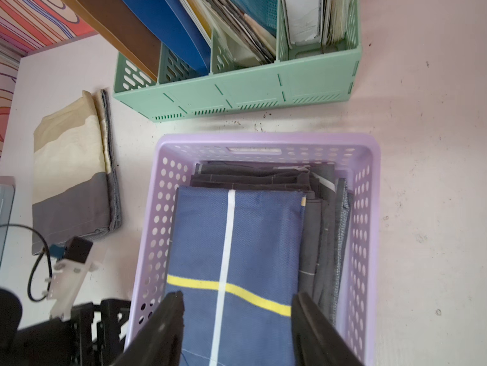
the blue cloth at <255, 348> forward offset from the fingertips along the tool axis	2 inches
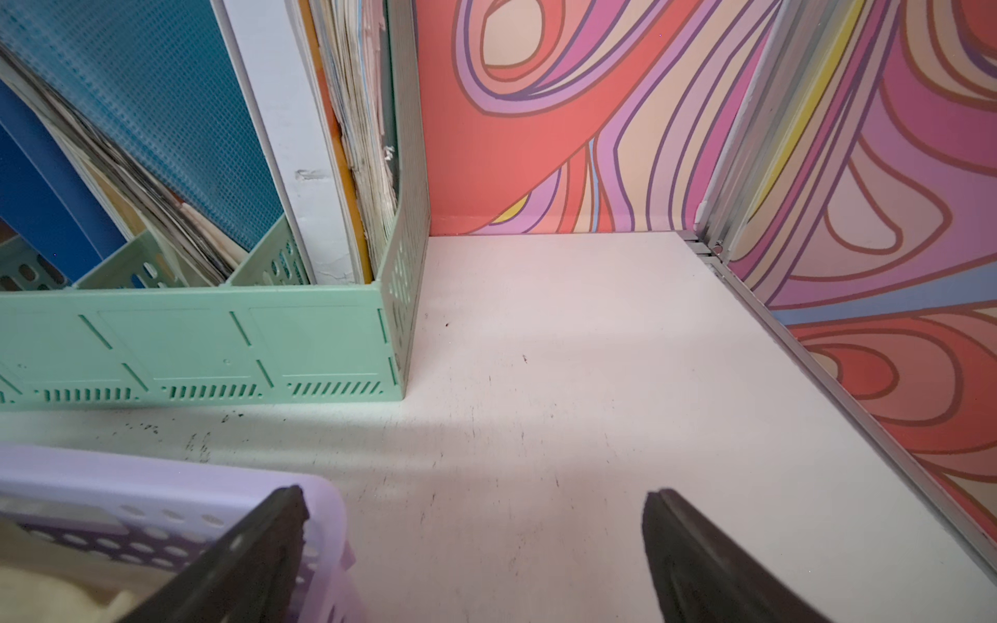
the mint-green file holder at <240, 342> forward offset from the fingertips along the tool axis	5 inches
